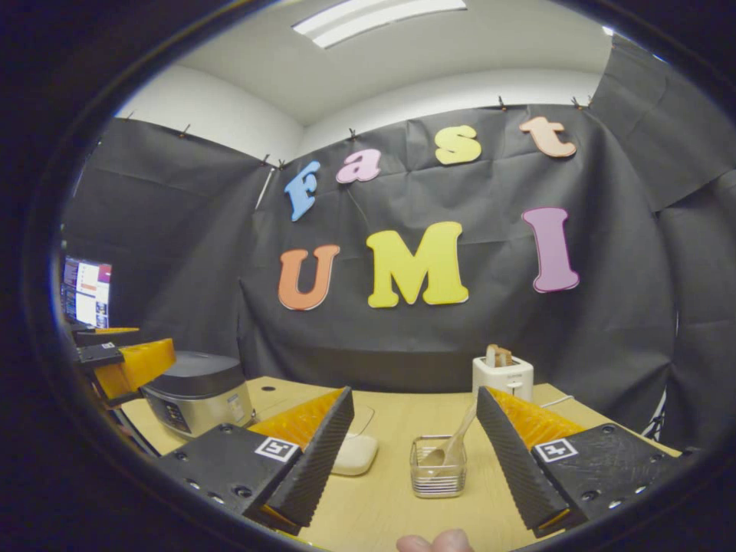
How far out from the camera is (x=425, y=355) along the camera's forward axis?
2.487 feet

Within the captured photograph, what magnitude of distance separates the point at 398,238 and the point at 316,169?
2.583 feet

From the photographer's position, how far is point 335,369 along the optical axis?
2.970 ft

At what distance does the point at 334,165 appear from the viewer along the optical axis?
1248 mm

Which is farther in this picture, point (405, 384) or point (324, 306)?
point (324, 306)

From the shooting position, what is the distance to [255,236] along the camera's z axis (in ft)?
4.45

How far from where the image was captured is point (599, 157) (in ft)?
1.74

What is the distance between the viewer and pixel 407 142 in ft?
3.35

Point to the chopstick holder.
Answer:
(438, 468)

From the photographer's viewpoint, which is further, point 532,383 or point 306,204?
point 306,204

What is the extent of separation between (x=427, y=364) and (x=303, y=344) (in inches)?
20.43

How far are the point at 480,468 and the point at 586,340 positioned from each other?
1.882ft

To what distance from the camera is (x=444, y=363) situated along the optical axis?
731 millimetres

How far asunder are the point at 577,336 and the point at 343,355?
821 millimetres

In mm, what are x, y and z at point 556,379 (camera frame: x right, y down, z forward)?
(593, 372, 573)

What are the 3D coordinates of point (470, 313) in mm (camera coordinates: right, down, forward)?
(312, 126, 718)

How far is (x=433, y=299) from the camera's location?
31.01 inches

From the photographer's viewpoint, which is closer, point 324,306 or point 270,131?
point 324,306
